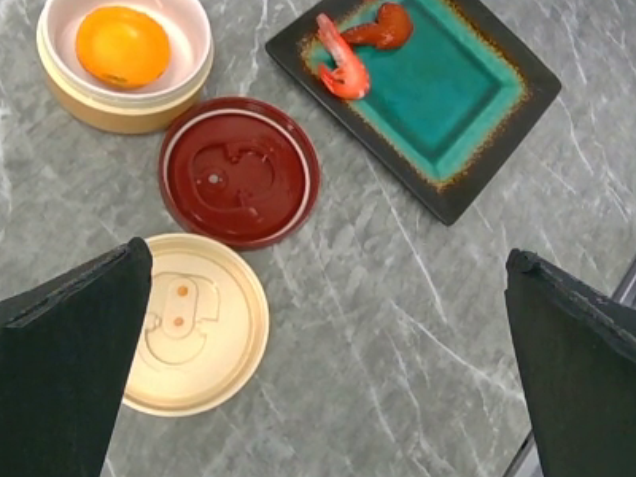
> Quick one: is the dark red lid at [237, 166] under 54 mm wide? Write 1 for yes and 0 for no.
0
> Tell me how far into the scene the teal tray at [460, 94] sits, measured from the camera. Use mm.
approx. 561 mm
